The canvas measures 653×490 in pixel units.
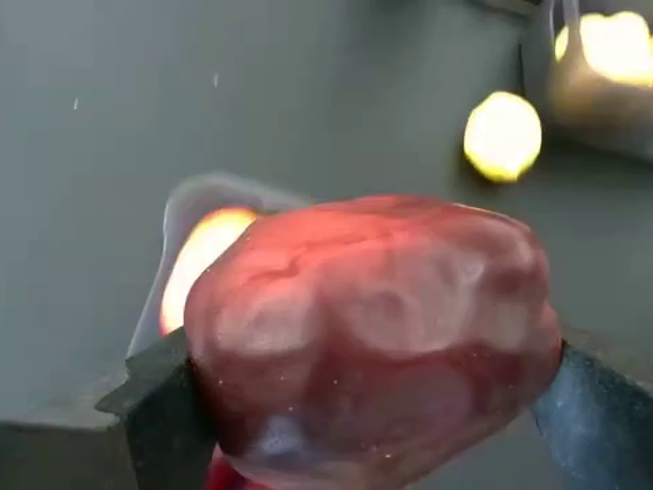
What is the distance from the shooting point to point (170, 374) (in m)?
0.07

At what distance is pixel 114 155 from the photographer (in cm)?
31.3

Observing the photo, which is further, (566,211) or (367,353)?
(566,211)

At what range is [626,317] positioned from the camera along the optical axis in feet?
1.11

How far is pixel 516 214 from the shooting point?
1.157 ft

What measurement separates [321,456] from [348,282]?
31mm

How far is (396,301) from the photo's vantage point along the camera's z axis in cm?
6.7

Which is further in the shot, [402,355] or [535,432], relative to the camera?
[535,432]

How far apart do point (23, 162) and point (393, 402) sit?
0.33 meters

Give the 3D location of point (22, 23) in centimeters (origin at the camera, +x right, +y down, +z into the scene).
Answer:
(-23.2, -16.8, 33.9)

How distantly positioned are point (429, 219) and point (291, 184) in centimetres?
25.8

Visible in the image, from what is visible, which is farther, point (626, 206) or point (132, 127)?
point (626, 206)

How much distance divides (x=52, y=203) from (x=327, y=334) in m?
0.29

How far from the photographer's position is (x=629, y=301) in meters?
0.34

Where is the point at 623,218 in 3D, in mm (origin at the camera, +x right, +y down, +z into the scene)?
(255, -23, 370)

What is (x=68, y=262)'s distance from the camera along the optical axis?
11.04 inches

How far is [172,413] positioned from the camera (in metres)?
0.07

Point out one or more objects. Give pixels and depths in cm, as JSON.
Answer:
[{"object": "dark-red fruit", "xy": [365, 339], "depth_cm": 6.6}]
